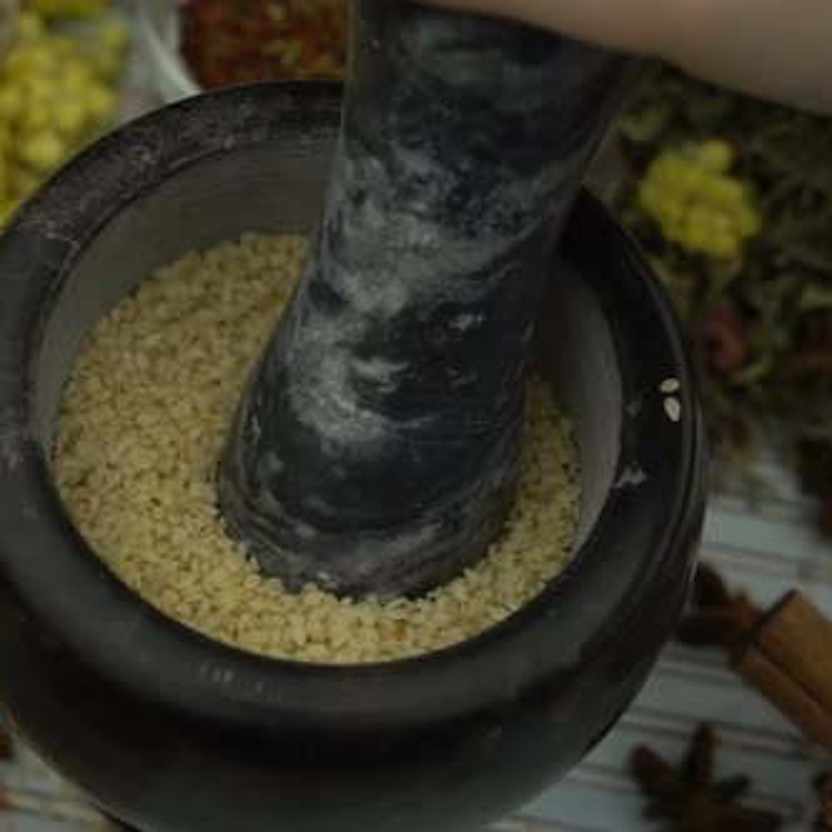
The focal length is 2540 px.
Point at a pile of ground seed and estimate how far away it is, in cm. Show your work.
Position in the image: (176, 452)
Opposite edges: (76, 372), (512, 612)
Span in pixels = sqrt((512 - 76)^2 + (612 - 372)^2) = 498 px
Physical span ≈ 6.6 cm
Depth = focal length * physical span / span in pixels = 2540 * 6.6 / 498 = 33.7 cm
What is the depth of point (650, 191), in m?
0.426
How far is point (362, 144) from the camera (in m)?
0.287
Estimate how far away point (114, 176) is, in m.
0.324
